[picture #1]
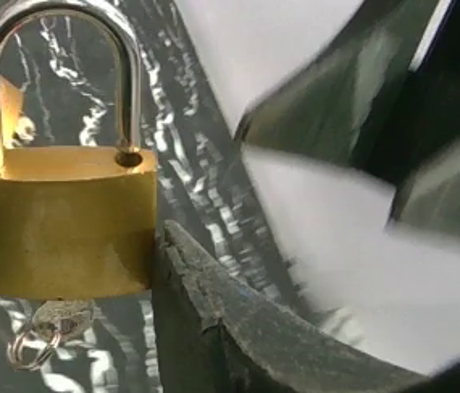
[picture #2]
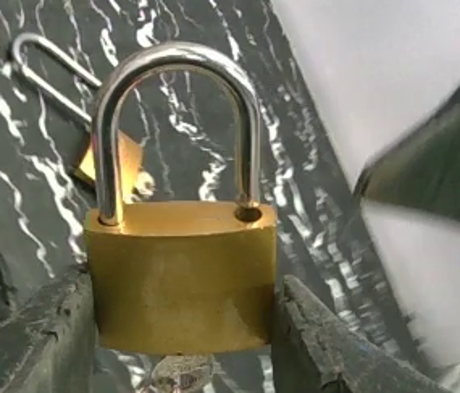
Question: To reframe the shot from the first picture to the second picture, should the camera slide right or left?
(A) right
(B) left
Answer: (B) left

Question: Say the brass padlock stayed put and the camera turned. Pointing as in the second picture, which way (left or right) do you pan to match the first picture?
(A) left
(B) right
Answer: (B) right

